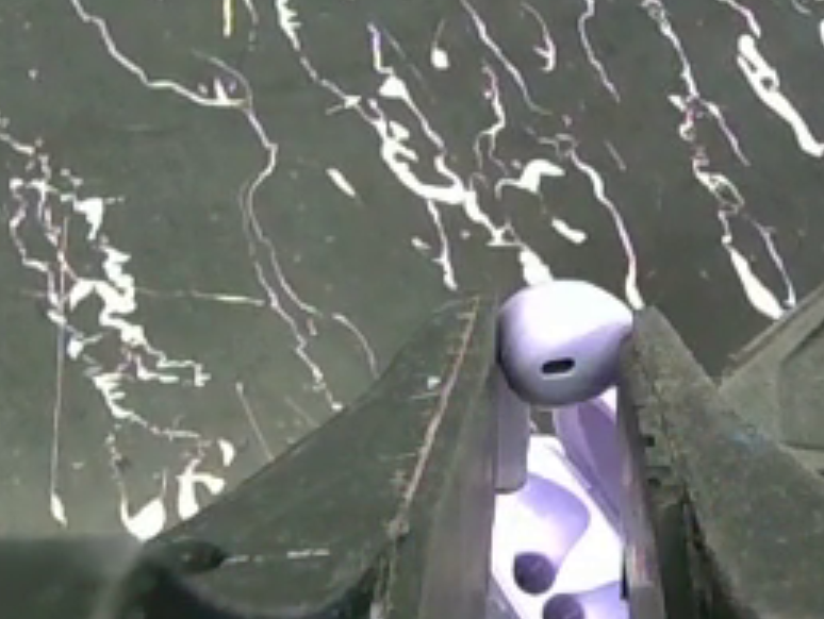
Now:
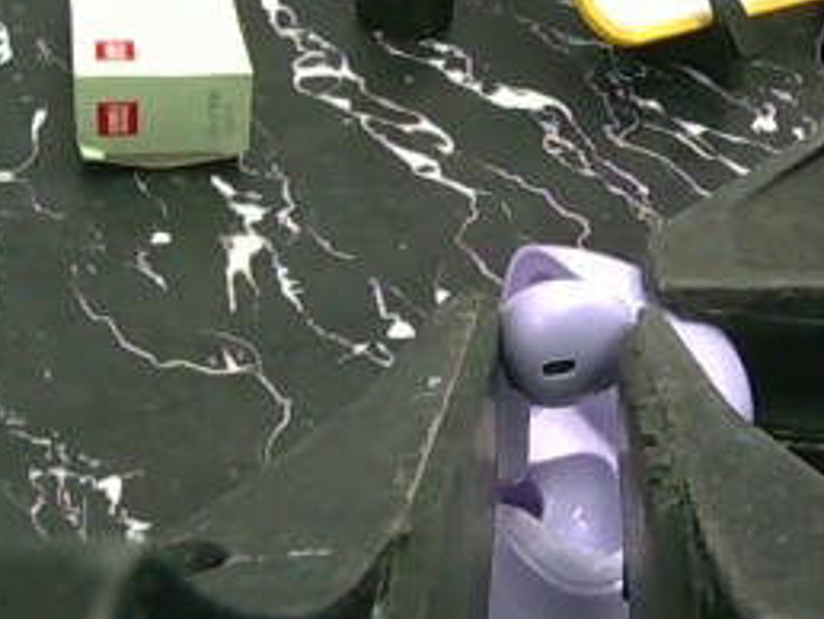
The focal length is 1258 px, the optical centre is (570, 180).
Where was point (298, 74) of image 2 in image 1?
out of view
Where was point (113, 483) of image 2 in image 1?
[94, 206]
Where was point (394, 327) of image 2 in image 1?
[387, 83]
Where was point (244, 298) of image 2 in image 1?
[240, 23]
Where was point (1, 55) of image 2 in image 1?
out of view
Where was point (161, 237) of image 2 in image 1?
out of view
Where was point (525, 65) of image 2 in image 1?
out of view
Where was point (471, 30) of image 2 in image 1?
out of view
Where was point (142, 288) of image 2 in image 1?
out of view
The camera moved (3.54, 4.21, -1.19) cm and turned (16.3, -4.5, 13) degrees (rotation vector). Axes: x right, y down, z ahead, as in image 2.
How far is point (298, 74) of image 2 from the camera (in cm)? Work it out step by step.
In image 1: out of view, so can't triangulate
Depth by eye ≈ 47.8 cm
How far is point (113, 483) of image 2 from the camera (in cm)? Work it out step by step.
In image 1: (94, 206)
Lens distortion: small
Corrected for the turn = (94, 206) rotated by (-16.3, 4.5, -13) degrees = (239, 669)
Disparity in y = 669 − 483 = 186 px
Pixels from centre = 669 − 180 = 489 px
Depth = (focal length × move down − pixels from centre × move ahead) ÷ disparity = (1258 × 4.21 − 489 × (-1.19)) ÷ 186 = (5296.18 − (-581.91)) ÷ 186 = 5878.09 ÷ 186 = 31.6 cm
